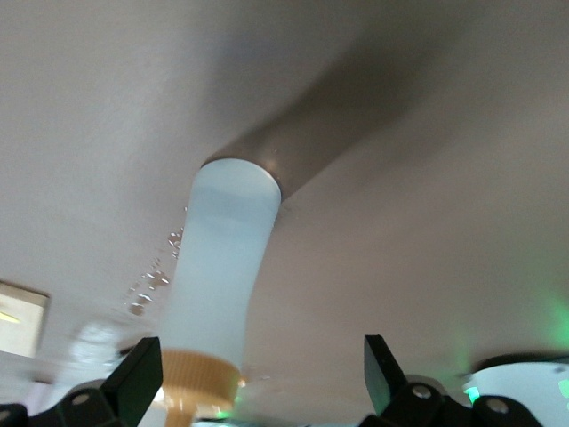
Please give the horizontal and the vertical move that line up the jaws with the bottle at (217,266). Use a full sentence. The planar move that aligns the end effector with the bottle at (217,266) is 3.1cm left and 2.2cm up.
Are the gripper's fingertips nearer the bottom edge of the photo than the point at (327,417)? No.
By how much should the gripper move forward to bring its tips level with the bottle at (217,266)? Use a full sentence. Measured along the approach axis, the fingertips are short of the bottle at (217,266) by 5.2cm.
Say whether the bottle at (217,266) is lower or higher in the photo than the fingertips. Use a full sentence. In the photo, the bottle at (217,266) appears higher than the fingertips.
